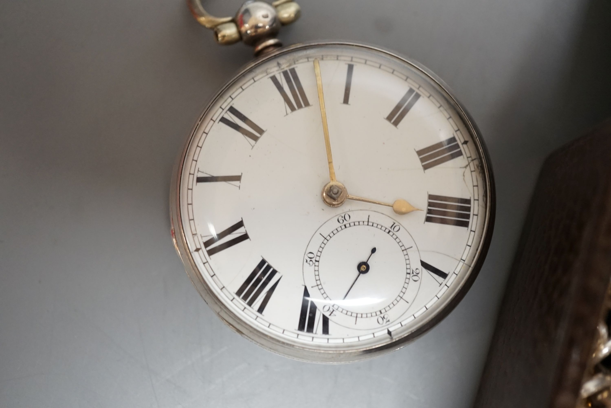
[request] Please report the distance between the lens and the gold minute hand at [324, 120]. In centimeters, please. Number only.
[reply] 7.5
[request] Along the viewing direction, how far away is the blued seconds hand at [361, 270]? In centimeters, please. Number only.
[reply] 7.5
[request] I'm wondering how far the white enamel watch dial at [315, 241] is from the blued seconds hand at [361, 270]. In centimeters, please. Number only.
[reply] 0.8
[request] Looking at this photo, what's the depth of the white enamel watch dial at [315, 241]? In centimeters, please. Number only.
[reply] 7.5
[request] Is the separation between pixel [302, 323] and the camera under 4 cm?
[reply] no
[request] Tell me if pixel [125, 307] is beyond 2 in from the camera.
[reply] yes
